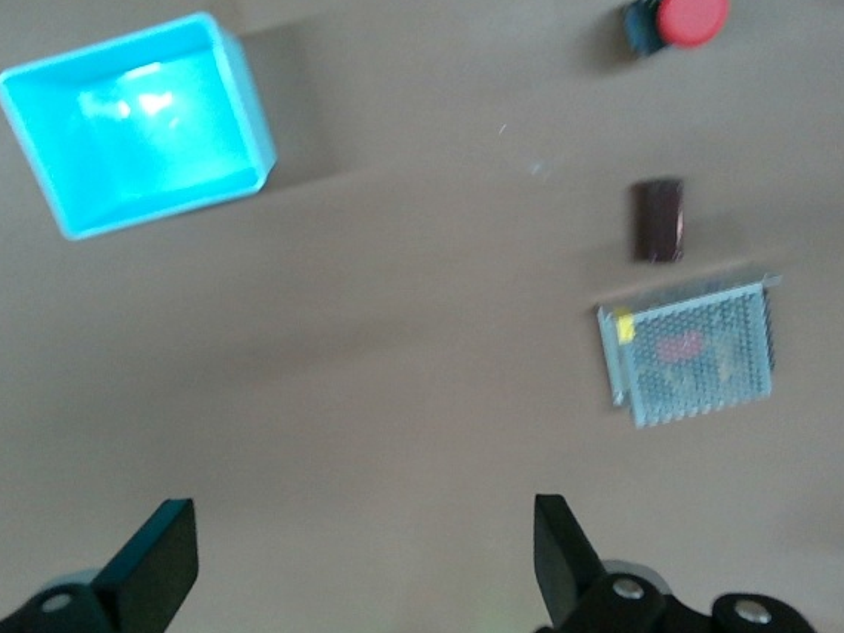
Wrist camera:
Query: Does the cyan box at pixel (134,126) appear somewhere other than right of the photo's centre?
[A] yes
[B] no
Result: A
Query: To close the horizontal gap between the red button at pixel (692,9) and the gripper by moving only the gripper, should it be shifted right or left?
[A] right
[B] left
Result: A
